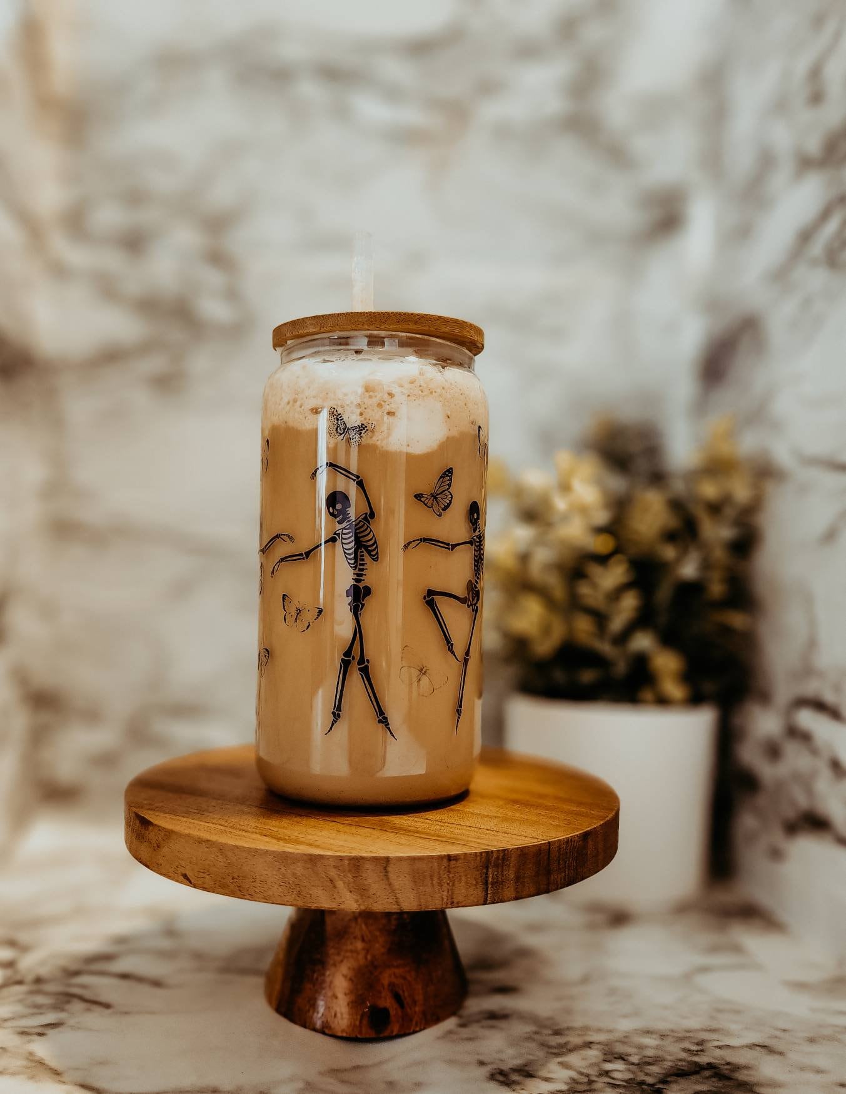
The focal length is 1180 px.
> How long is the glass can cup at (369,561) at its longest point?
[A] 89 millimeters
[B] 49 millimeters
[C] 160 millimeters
[C] 160 millimeters
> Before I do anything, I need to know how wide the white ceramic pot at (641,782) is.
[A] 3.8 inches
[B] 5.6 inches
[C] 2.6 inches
[A] 3.8 inches
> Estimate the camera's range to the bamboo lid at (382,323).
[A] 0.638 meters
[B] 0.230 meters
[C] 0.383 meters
[C] 0.383 meters
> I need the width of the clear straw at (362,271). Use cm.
0.7 centimeters
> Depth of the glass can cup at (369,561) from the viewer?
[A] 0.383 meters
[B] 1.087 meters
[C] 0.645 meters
[A] 0.383 meters
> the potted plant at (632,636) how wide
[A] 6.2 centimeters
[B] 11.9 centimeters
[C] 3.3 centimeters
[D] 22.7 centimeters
[B] 11.9 centimeters
